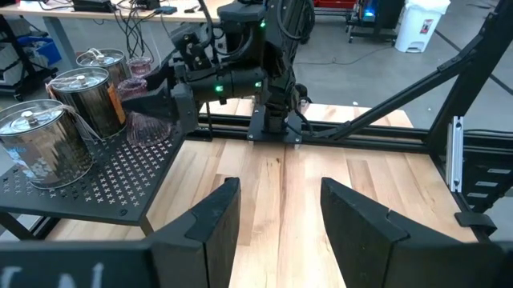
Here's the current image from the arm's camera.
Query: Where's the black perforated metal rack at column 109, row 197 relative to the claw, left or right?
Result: Easy: left.
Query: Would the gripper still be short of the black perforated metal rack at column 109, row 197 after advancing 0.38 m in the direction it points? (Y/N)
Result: N
